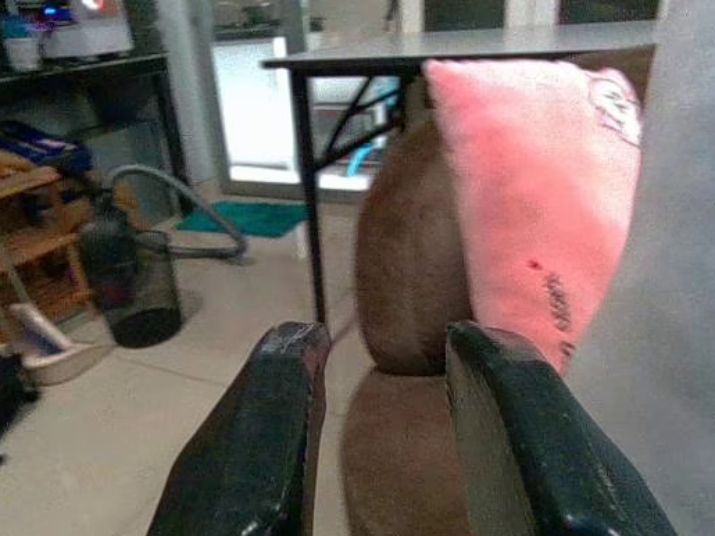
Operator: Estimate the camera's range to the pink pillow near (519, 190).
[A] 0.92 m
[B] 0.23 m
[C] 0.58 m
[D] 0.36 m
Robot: [C]
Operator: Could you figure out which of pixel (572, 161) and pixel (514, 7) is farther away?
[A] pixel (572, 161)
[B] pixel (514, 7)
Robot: [B]
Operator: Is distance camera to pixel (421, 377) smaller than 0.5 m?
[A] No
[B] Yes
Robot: [A]
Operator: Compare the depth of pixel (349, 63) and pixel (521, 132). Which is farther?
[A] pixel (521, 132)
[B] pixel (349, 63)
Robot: [B]
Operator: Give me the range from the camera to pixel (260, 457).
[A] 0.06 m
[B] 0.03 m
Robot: [A]
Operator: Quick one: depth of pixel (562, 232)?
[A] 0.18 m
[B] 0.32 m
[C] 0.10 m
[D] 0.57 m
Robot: [D]
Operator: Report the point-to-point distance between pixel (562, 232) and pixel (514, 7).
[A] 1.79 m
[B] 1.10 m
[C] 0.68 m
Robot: [B]
